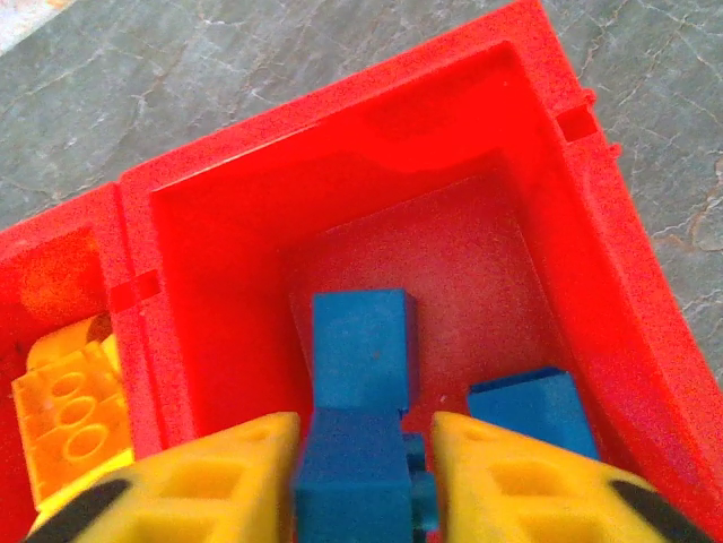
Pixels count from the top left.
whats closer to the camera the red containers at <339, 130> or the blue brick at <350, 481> The blue brick
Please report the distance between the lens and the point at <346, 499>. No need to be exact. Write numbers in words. Seventy millimetres
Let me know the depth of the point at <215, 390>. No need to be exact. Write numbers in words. One hundred eighteen millimetres
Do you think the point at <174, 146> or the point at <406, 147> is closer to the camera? The point at <406, 147>
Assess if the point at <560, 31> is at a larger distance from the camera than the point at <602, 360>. Yes
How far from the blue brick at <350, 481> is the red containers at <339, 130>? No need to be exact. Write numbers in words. Eighty-five millimetres
